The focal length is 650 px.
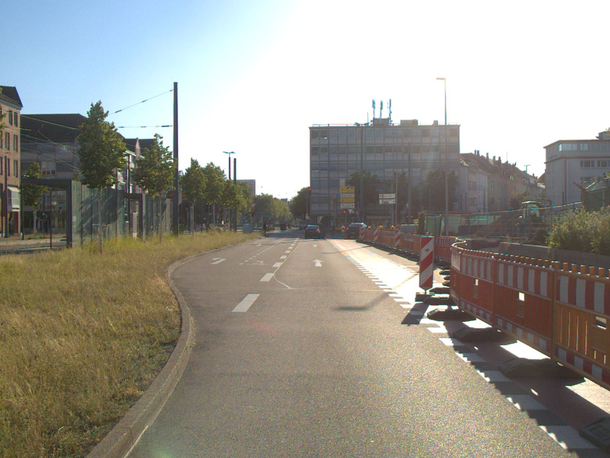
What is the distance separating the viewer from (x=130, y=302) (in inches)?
462

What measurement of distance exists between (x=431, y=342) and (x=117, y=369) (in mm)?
4283

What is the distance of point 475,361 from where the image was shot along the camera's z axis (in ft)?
24.2

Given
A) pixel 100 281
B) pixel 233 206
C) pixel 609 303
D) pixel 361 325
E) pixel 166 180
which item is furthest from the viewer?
pixel 233 206

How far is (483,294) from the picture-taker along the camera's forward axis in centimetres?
973

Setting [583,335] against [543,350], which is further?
[543,350]

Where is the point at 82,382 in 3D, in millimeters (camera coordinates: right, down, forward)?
(-1969, 1292, 5877)

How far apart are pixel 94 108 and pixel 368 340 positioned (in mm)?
19487

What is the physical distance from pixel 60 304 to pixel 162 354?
4670mm

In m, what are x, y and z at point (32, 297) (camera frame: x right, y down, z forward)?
(-5.07, 1.20, 12.33)

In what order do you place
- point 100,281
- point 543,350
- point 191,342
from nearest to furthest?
point 543,350 < point 191,342 < point 100,281

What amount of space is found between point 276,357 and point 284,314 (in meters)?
3.58

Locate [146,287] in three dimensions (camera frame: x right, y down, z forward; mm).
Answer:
(-3154, 1101, 13106)

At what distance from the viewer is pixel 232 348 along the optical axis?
26.5ft

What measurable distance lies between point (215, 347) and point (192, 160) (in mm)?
38322

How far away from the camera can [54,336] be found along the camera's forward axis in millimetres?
8269

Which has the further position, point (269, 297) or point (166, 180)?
point (166, 180)

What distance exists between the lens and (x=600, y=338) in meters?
5.76

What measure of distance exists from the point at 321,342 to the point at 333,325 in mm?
1782

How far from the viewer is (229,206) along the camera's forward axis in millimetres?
65024

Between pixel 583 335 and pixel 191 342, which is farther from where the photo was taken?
pixel 191 342

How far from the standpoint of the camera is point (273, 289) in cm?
1543

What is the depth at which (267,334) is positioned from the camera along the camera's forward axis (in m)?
9.10
